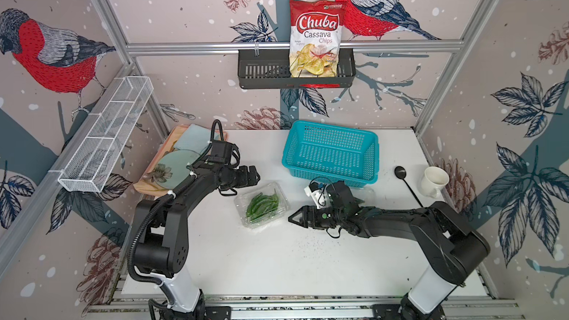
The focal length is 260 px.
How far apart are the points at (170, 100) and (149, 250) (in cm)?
80.5
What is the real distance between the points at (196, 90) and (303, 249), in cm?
75.6
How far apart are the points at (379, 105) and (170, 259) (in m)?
1.037
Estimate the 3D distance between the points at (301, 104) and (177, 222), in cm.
82.5
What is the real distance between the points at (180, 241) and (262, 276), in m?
0.432
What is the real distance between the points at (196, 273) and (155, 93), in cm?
73.2
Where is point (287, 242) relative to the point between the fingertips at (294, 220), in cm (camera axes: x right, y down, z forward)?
-2.4, 7.7, 1.7
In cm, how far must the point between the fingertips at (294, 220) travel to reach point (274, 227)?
9.3
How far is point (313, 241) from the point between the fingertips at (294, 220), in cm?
10.0
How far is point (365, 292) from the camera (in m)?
0.812
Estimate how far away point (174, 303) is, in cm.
58.7
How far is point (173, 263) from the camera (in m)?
0.474
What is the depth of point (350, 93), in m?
1.136
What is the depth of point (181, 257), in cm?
50.4
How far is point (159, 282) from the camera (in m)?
0.517
